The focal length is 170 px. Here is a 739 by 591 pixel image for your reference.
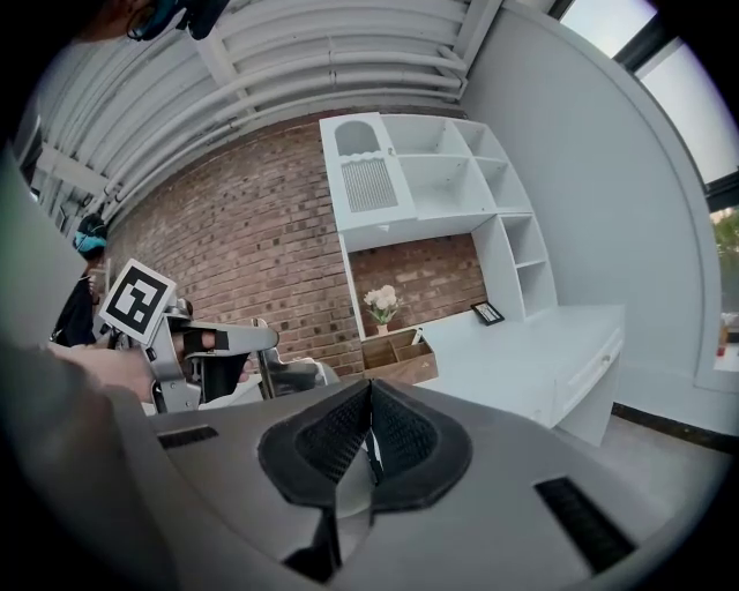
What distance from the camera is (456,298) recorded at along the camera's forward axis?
36.92 inches

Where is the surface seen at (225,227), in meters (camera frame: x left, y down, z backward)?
(0.946, -0.433, -0.902)

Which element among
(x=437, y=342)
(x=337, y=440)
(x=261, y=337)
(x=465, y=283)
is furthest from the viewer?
(x=465, y=283)

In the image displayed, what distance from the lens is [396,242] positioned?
867 mm

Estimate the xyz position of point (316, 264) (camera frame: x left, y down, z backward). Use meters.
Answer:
(0.292, -0.159, -0.911)

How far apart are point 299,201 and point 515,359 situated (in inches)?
48.94

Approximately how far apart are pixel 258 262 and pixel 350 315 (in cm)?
62.0

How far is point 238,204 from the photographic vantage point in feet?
3.003

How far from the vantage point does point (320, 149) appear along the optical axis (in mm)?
963

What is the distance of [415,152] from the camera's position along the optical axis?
89.5 centimetres

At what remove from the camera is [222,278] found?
88.2 cm

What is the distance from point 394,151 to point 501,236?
61.6 centimetres

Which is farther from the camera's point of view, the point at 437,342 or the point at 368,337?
the point at 368,337

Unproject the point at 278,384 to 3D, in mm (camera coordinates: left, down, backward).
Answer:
(119, 118, -196)

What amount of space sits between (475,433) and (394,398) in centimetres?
4.3

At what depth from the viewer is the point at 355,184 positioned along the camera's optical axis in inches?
24.49

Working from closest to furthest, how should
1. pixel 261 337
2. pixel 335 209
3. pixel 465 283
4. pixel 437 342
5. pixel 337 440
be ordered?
1. pixel 337 440
2. pixel 261 337
3. pixel 335 209
4. pixel 437 342
5. pixel 465 283

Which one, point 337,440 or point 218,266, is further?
point 218,266

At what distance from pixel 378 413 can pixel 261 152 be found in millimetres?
1629

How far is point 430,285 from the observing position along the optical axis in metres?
0.935

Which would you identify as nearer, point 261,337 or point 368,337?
point 261,337

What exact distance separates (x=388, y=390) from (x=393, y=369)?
366mm

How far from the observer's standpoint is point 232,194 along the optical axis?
919 mm
